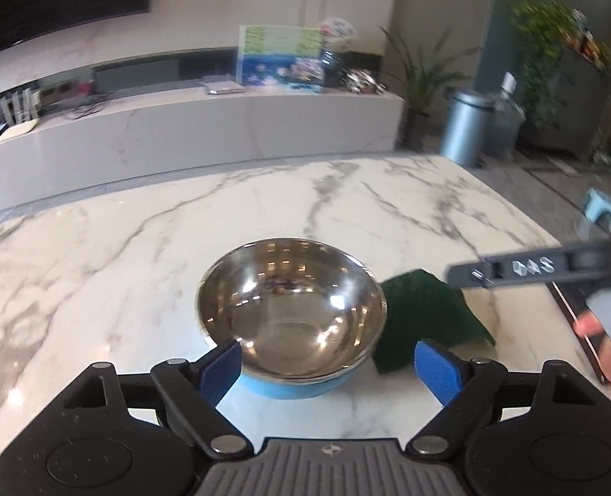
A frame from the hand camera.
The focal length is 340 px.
Prompt: What distance separates the marble table at (93, 269) from the spot at pixel (387, 366)?
Response: 13.0 in.

Prompt: What distance separates the spot at pixel (247, 270) from the spot at pixel (187, 72)?
Response: 62.1 in.

Prompt: What distance separates the spot at pixel (428, 320) from the spot at pixel (182, 168)?
Response: 54.1 in.

Prompt: What distance separates the spot at pixel (253, 151) from the spot at pixel (145, 54)?
Response: 28.1 in.

Prompt: Estimate the distance from the camera to the marble table at (93, 269).
Response: 13.4 in.

Prompt: Does the spot at pixel (247, 270) appear deeper in the image than the spot at pixel (253, 151)?
Response: No.

Prompt: What's the distance to the spot at pixel (187, 72) from the camera position?
Response: 57.4 in.

Prompt: How far is the spot at pixel (182, 168) from me, looking through this camera?
Response: 56.4 in.

